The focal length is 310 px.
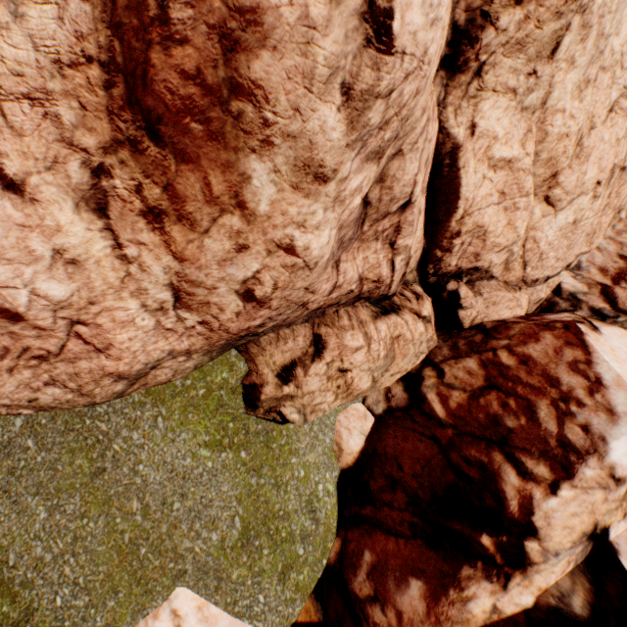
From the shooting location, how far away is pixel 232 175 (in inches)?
96.3

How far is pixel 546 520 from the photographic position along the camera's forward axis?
3535 mm

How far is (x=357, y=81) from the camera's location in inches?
83.0

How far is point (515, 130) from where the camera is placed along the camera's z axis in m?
4.07

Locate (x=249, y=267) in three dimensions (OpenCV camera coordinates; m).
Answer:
(-0.61, -0.44, 3.00)

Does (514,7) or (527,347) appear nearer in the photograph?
(514,7)

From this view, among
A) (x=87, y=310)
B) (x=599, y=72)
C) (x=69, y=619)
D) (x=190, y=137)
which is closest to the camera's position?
(x=190, y=137)

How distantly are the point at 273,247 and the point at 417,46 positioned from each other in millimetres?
1787

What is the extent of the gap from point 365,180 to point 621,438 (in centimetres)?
410

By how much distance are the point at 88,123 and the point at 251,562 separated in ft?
16.3

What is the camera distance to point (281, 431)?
4281 millimetres

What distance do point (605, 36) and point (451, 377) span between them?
466cm

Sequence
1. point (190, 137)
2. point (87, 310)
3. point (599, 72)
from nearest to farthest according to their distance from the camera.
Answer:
point (190, 137), point (87, 310), point (599, 72)

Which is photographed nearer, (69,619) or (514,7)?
(514,7)

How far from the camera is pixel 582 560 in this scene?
3.80 metres

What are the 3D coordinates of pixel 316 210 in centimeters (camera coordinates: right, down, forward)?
(3, -90, 274)

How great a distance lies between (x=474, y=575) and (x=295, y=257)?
4130 millimetres

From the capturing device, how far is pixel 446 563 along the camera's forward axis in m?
3.75

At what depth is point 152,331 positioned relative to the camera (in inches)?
135

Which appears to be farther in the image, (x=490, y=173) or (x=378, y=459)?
(x=378, y=459)

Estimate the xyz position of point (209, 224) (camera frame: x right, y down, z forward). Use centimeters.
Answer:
(-90, -77, 272)

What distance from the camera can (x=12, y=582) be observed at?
3.62 metres

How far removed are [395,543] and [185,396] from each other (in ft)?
10.9
